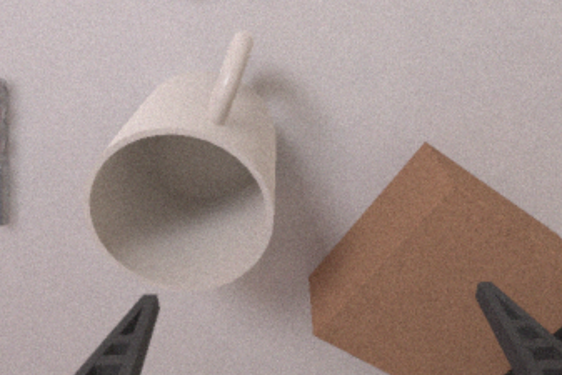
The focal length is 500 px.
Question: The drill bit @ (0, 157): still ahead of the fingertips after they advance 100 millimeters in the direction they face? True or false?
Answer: true

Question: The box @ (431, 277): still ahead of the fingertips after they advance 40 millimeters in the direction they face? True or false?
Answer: true

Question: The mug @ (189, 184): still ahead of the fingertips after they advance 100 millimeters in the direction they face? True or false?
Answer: true

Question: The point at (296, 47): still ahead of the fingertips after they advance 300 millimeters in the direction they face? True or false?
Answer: false

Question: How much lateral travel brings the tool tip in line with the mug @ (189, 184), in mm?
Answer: 71 millimeters left.

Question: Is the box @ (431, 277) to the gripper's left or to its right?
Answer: Right for the box @ (431, 277).

